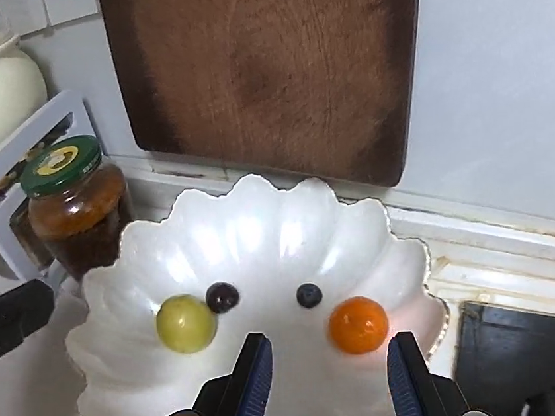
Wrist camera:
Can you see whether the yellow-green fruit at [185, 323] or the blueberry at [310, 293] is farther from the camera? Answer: the blueberry
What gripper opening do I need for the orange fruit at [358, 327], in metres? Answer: 0.044 m
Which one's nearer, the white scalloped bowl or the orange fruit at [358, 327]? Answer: the orange fruit
